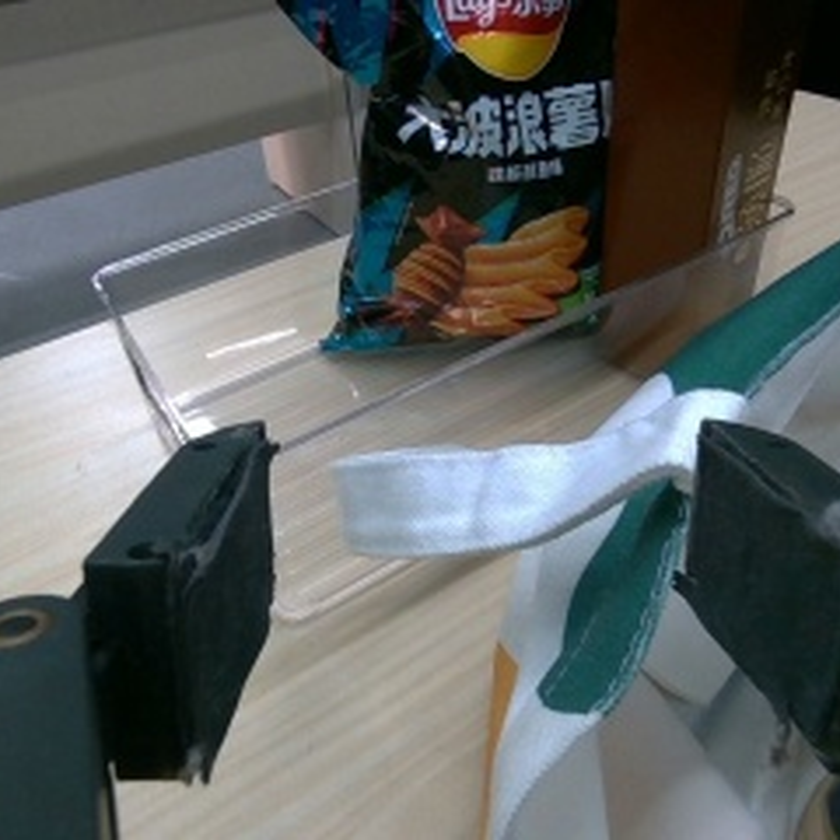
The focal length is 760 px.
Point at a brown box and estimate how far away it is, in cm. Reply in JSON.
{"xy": [705, 50], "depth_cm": 25.4}
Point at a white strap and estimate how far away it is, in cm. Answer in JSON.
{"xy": [435, 502], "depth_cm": 16.6}
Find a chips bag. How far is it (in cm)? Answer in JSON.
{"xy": [481, 71], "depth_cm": 27.6}
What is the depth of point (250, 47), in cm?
144.3
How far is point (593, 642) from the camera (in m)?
0.117
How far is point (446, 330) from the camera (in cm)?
35.2
